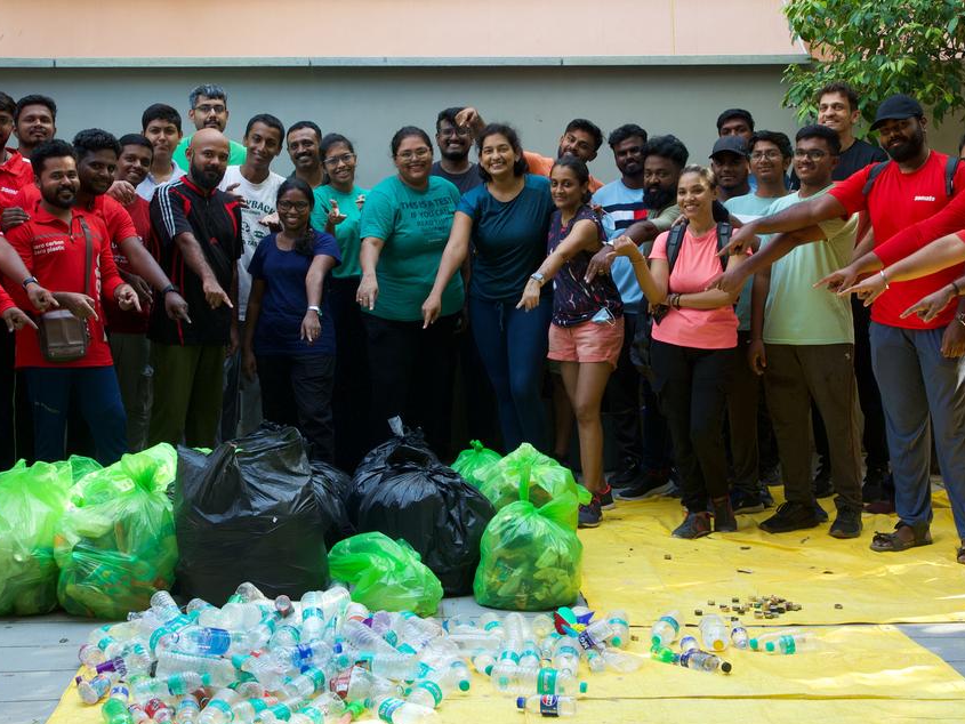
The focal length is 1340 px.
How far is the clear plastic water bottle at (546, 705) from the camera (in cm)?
402.7
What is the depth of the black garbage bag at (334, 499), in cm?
561.7
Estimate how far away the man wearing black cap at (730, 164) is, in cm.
687.9
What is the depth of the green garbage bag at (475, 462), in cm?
629.3
